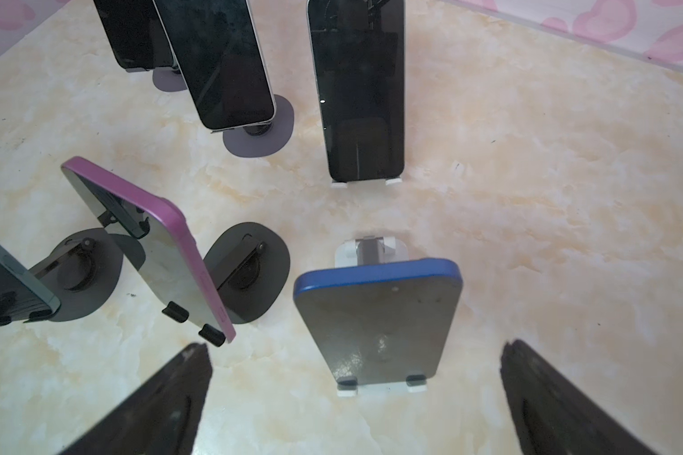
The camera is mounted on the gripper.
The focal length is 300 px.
Question: left/right + up/down from the gripper's centerline to the purple phone at (157, 240)
A rough figure will do.
Answer: left by 96mm, up by 1mm

Question: Which would be closer to the fingertips, the black stand at (79, 272) or the blue-edged phone at (378, 312)?
Answer: the blue-edged phone

Question: how far till the fingertips are even with the purple phone at (157, 240)
A rough figure will do.
Answer: 57mm

